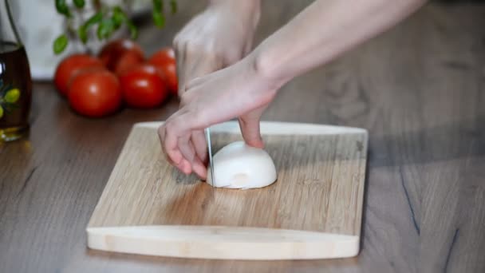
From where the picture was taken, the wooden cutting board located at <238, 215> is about 105.1 centimeters away.
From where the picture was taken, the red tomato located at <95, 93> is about 131.2 centimeters away.
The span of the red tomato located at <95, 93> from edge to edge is 6.6 centimeters.
